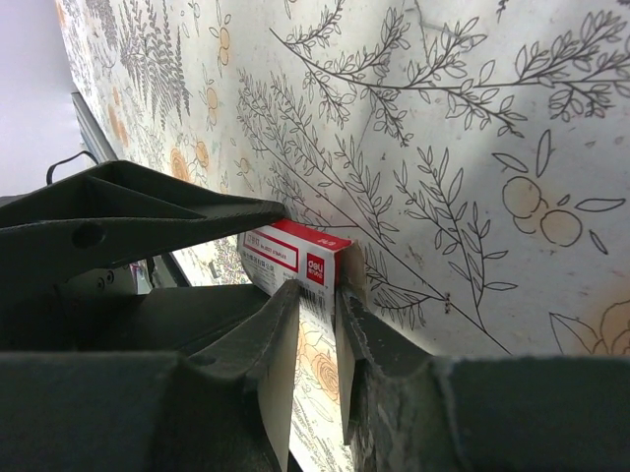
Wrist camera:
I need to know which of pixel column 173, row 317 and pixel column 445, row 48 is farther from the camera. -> The more distant is pixel column 173, row 317.
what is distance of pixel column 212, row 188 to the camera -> It's roughly 24.2 centimeters from the lens.
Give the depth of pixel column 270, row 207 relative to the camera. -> 16.5 centimeters.
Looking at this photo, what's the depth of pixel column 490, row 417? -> About 3.1 centimeters from the camera.
